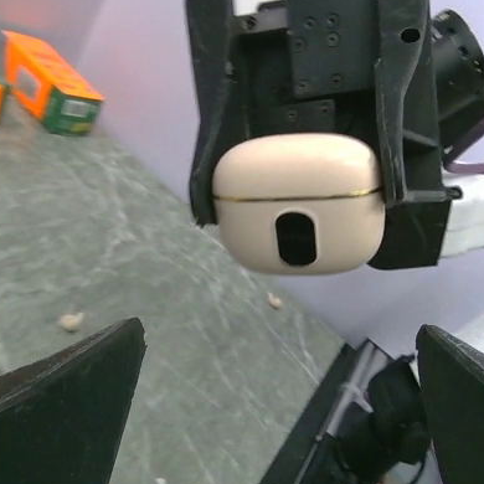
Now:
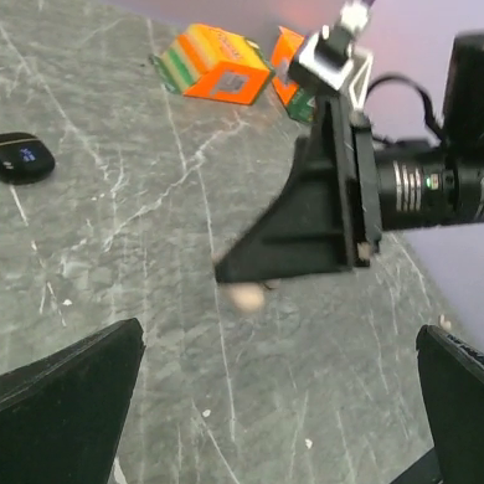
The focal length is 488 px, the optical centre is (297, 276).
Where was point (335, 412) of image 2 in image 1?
[183, 436]
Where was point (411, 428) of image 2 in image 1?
[267, 418]
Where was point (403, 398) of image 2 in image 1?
[252, 392]
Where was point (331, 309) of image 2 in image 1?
[151, 329]
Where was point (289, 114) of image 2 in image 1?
[48, 129]
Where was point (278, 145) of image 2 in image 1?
[42, 168]
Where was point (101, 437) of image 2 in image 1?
on the gripper
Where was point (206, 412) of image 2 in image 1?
out of view
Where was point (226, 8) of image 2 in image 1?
out of view
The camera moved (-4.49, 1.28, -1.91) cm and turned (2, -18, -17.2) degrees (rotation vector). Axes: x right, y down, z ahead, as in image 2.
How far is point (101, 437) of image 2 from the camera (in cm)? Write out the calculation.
Match in image 1: it moves with the camera, so can't triangulate
Estimated depth ~ 12.1 cm
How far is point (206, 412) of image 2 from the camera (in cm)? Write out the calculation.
Match in image 1: out of view, so can't triangulate
Estimated depth ~ 40.3 cm
